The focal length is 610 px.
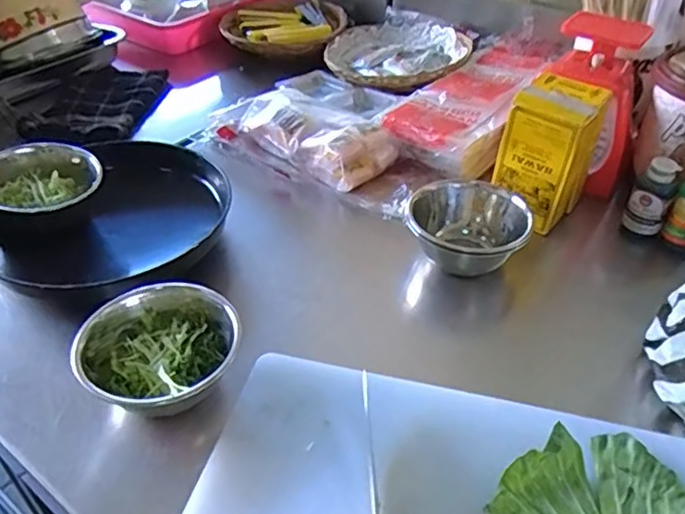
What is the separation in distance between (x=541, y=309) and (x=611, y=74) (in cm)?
27.5

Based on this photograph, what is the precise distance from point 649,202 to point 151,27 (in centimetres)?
76.5

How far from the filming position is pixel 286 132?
0.665 meters

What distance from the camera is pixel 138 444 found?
443mm

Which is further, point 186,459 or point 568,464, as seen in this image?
point 186,459

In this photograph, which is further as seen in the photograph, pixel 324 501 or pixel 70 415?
pixel 70 415

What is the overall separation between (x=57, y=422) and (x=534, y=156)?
45.7cm

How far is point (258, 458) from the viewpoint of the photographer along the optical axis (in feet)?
1.280

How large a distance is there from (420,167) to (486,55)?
0.270 metres

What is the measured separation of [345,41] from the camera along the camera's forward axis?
895mm

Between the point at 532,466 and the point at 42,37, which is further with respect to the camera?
the point at 42,37

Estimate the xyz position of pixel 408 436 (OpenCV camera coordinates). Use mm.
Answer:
(43, 118, 401)

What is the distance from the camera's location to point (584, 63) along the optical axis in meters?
0.639

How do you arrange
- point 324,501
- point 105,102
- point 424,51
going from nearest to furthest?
point 324,501, point 105,102, point 424,51

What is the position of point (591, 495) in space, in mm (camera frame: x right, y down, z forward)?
(153, 146, 374)

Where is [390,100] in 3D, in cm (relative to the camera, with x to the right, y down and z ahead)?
(5.9, -19.4, 75.2)

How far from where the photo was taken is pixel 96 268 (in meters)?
0.517

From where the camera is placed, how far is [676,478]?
0.382 meters

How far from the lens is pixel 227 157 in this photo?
0.692m

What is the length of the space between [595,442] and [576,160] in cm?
26.3

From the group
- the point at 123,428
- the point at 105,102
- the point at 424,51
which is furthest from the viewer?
the point at 424,51

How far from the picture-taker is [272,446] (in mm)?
399
